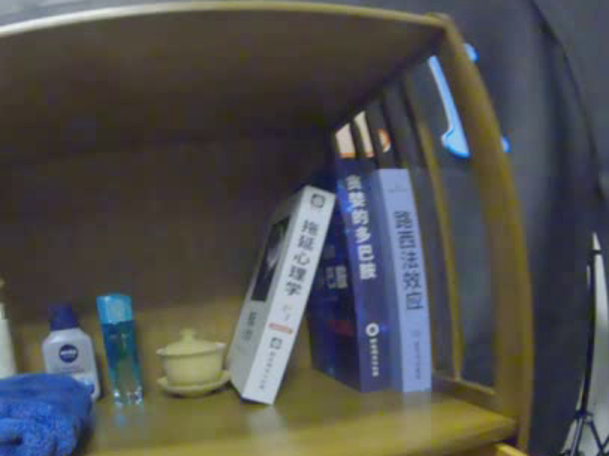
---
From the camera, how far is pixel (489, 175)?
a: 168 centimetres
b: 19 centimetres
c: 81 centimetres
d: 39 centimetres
d: 39 centimetres
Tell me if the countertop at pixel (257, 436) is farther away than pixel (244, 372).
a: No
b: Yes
a: No
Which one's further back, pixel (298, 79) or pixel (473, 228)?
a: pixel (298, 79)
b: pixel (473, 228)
b: pixel (473, 228)
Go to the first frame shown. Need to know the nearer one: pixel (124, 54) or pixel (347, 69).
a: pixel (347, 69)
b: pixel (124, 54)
b: pixel (124, 54)
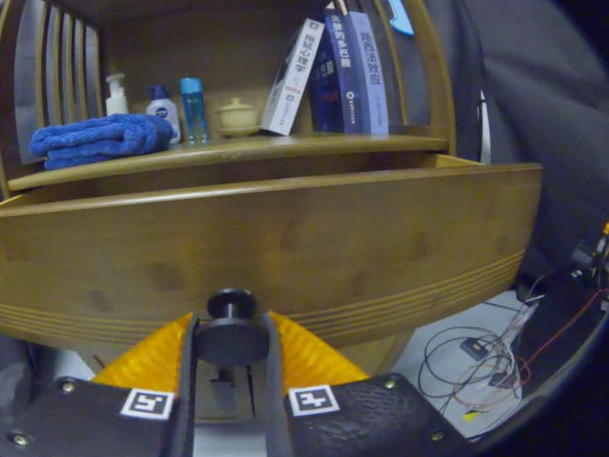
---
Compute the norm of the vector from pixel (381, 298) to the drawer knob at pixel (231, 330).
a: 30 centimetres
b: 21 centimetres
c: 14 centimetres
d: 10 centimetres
d: 10 centimetres
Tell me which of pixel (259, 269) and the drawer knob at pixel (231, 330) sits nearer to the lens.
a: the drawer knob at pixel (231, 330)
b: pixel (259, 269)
a: the drawer knob at pixel (231, 330)
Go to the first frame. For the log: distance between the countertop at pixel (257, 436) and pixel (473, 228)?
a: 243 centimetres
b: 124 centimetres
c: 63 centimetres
c: 63 centimetres
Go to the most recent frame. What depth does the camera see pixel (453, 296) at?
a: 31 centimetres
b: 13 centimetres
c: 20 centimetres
c: 20 centimetres
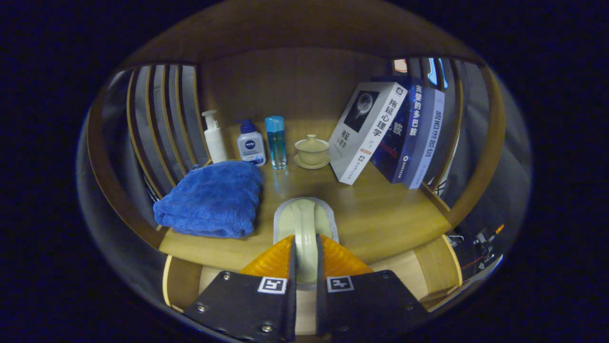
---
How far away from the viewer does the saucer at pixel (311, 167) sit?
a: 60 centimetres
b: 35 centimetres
b: 35 centimetres
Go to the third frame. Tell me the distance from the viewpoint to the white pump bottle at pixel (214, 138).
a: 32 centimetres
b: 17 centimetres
a: 32 centimetres
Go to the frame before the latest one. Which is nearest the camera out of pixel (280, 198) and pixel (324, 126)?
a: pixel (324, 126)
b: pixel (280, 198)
b: pixel (280, 198)
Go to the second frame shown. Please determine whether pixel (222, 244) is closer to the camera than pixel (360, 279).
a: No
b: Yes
b: Yes
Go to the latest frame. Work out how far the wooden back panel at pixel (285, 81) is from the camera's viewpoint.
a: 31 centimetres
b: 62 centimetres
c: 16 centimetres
a: 31 centimetres
